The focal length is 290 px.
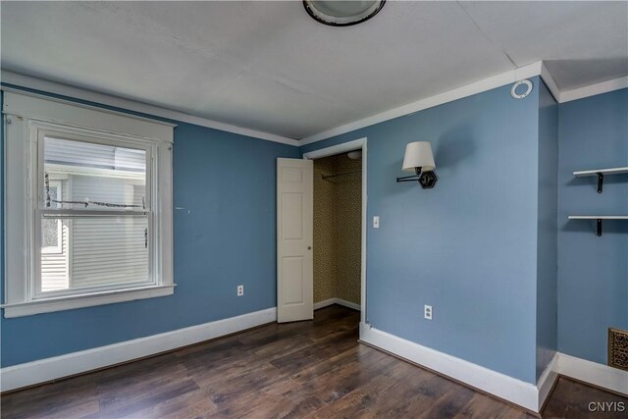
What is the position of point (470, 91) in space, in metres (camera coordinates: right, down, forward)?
(1.27, -0.96, 2.32)

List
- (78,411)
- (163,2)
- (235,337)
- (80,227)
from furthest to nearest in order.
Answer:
(235,337) > (80,227) > (78,411) > (163,2)

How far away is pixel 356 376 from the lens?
239cm

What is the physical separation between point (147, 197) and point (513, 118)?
10.6ft

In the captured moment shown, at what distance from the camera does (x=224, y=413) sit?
193 cm

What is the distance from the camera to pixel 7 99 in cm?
213

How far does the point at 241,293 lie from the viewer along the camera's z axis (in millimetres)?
3396

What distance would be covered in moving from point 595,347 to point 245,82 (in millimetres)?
3457

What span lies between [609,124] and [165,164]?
3815mm

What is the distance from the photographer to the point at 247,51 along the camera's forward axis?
6.07ft

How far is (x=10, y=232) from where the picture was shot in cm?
214

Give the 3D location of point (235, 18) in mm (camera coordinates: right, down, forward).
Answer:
(-419, -1028, 1533)

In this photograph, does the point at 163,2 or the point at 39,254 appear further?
the point at 39,254

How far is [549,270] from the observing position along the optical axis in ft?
7.31

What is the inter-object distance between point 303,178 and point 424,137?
169 cm

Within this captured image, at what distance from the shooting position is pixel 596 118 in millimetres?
2244

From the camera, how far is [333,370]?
2480 mm

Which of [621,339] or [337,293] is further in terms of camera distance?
[337,293]

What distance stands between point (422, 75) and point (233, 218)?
241 centimetres

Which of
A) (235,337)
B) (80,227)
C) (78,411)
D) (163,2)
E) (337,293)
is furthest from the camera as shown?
(337,293)

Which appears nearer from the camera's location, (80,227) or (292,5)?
(292,5)

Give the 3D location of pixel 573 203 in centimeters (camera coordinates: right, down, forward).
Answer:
(212, -5, 233)

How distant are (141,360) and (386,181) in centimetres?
289
